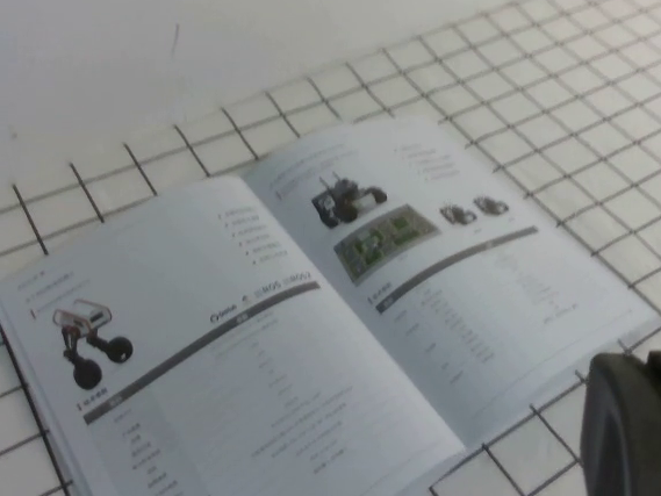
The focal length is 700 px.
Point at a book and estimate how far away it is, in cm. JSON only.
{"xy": [322, 321], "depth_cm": 50.2}
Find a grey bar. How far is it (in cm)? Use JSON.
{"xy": [294, 292], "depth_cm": 51.5}
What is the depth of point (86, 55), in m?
0.55
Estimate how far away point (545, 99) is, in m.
0.75
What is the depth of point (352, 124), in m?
0.68
